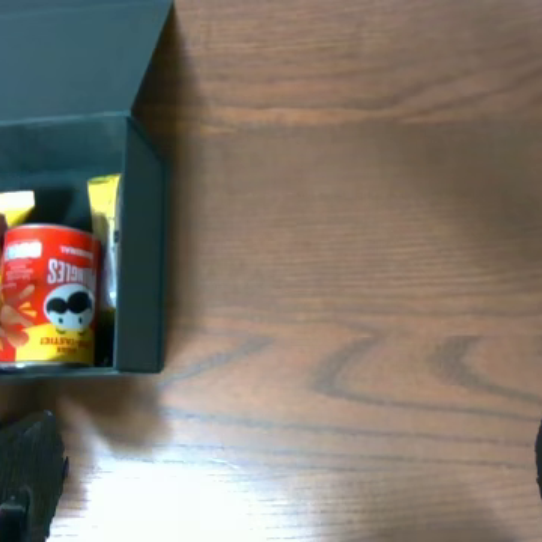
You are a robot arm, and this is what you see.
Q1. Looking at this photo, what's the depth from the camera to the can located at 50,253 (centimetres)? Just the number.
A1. 34.7

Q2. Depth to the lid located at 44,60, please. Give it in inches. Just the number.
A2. 15.4

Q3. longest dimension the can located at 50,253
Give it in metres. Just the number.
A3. 0.100

